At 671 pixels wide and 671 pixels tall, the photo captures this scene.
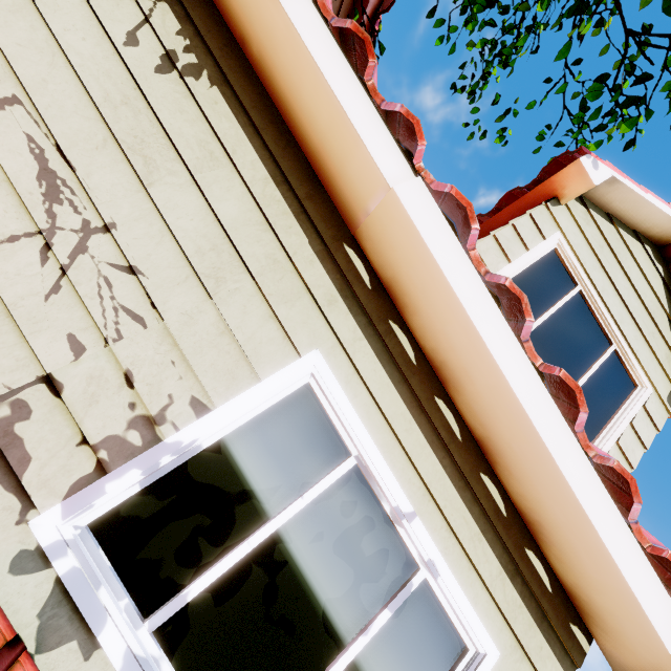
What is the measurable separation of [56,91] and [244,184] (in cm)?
97

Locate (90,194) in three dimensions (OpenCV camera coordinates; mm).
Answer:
(-1185, -683, 1624)

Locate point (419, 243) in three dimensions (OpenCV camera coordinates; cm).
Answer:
(43, -47, 171)

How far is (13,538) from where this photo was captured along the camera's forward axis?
4.23 feet

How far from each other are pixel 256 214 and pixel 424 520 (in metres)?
1.98

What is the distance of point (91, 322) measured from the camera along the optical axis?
1531mm

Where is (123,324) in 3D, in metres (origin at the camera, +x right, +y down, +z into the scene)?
(-0.99, -0.05, 1.56)

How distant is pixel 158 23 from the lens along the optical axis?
6.37ft

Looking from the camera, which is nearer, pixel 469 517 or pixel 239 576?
pixel 239 576

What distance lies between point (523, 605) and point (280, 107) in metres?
3.38

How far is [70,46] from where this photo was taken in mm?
1737

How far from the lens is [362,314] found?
2035mm

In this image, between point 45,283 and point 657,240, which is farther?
point 657,240

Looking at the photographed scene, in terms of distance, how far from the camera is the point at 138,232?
1.67m

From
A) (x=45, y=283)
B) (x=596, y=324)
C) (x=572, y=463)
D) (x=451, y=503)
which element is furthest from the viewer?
(x=596, y=324)

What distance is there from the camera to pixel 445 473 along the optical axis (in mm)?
2006

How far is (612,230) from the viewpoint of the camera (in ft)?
10.3

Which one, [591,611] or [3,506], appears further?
[591,611]

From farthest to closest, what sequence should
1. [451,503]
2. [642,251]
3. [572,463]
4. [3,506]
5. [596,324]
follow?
[642,251], [596,324], [451,503], [572,463], [3,506]

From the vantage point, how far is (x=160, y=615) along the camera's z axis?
1419 mm

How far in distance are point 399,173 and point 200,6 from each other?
1.70m

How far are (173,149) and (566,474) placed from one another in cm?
267

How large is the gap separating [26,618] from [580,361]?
354 centimetres
